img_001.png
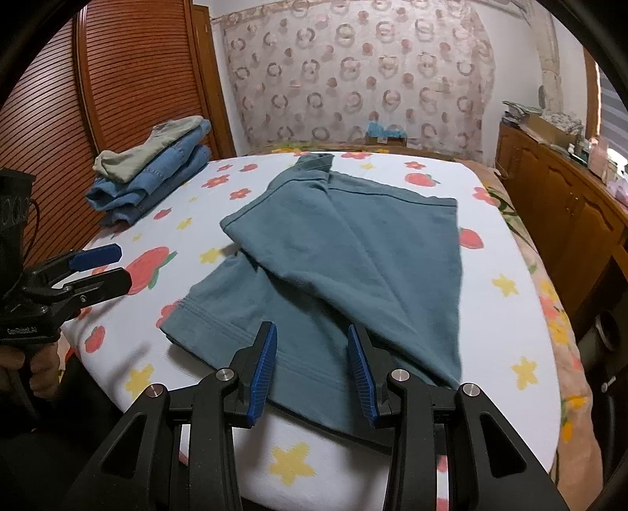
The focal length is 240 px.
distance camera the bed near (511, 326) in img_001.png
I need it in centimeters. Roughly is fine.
14
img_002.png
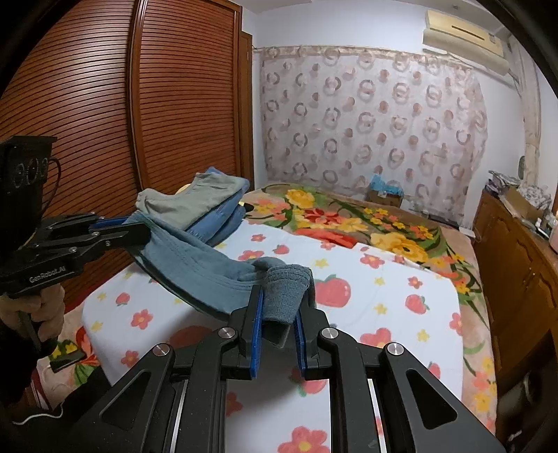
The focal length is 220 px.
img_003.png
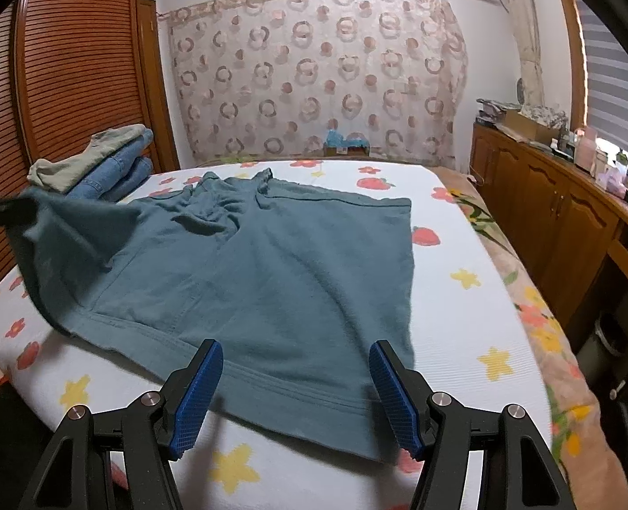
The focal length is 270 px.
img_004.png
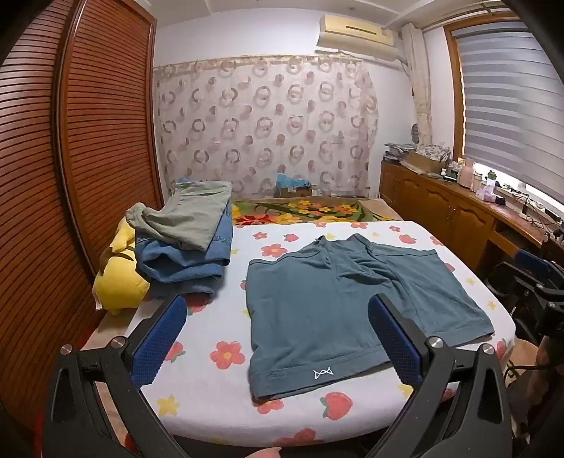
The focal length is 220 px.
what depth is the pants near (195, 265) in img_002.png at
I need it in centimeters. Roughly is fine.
18
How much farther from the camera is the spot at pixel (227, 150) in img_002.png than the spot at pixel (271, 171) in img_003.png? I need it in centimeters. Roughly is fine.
82
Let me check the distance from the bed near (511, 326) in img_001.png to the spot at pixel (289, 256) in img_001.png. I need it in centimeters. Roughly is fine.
19
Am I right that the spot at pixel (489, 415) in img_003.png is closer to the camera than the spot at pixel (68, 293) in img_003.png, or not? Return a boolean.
True
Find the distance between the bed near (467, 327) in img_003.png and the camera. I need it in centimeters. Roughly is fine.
16
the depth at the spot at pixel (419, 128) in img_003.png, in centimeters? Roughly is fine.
180
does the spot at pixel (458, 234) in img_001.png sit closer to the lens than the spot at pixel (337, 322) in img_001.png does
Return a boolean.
False
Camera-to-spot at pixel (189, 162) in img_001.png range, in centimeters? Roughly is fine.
42
